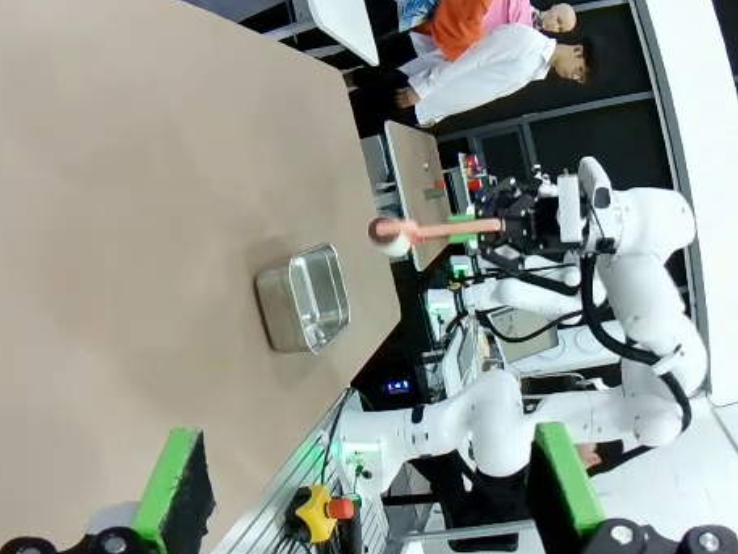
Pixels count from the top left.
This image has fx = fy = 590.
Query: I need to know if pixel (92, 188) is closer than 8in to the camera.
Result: no
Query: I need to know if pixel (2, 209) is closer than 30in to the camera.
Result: yes
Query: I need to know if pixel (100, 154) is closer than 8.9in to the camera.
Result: no
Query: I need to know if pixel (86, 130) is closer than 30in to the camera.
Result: yes
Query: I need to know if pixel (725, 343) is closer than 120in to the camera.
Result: no
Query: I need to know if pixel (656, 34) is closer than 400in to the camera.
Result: yes
